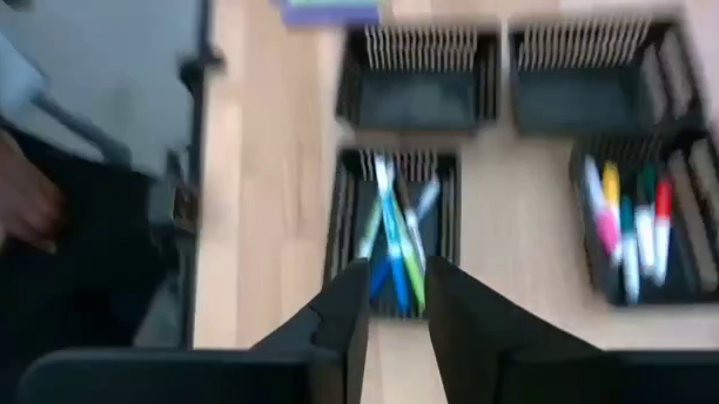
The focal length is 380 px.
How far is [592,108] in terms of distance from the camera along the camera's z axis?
39.0 centimetres

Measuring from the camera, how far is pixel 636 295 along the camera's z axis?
1.063 feet

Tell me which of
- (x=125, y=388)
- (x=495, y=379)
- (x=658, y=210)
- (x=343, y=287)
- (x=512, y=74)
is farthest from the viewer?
(x=512, y=74)

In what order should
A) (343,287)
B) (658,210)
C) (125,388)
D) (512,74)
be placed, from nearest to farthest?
1. (125,388)
2. (343,287)
3. (658,210)
4. (512,74)

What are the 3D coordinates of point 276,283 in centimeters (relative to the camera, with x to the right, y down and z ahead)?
(-8.2, 8.1, 37.8)

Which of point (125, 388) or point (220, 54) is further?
point (220, 54)

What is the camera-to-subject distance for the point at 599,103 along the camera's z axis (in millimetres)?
390

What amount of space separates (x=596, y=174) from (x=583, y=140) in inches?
1.54

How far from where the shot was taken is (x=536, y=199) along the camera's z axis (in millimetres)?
372

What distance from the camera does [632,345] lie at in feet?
1.070

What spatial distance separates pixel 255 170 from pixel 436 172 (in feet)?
0.633

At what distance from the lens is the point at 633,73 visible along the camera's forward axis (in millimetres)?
386

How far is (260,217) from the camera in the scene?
39.9 cm

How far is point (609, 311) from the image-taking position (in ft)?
1.104

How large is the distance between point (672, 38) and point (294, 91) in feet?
1.226

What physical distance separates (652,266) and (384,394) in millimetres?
260

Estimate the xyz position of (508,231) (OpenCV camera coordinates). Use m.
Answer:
(0.142, 0.029, 0.366)

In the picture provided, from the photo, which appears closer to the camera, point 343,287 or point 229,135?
point 343,287

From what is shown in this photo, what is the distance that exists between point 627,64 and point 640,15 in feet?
0.156

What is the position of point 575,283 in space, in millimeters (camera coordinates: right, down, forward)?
(196, 74, 346)

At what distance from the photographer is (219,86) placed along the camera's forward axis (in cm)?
45.3

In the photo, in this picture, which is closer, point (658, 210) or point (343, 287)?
point (343, 287)

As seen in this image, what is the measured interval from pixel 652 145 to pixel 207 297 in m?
0.446
